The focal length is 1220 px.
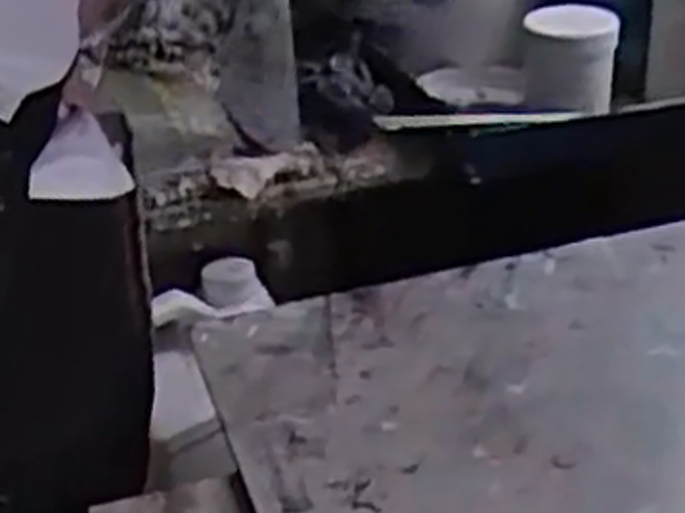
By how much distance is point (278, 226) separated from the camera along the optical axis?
3.485 feet

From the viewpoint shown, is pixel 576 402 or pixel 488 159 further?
pixel 488 159

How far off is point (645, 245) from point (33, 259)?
1.433 ft

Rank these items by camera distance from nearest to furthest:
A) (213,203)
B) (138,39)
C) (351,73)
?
(213,203)
(351,73)
(138,39)

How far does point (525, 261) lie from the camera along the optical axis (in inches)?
32.83

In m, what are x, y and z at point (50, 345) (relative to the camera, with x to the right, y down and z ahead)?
(-0.148, 0.045, 0.615)

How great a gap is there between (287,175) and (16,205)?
1.480ft

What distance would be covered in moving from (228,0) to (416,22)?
8.83 inches

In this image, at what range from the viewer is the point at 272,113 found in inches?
40.94

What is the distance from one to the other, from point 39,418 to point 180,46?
715 mm

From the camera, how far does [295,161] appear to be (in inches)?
40.01

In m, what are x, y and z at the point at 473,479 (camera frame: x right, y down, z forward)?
(0.068, 0.116, 0.635)

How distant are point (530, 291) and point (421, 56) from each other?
0.448 metres

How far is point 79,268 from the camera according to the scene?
2.038 ft

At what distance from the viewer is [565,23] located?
3.352 ft

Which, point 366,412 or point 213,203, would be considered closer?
point 366,412

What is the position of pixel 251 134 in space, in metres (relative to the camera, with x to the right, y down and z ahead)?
(-0.078, -0.104, 1.038)

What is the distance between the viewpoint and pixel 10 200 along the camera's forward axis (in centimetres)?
58.2

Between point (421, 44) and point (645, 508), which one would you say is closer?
point (645, 508)

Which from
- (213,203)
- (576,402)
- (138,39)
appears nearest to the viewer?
(576,402)

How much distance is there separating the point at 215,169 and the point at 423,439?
410mm

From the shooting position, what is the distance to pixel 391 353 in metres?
0.746

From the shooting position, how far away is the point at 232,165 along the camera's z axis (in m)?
1.009
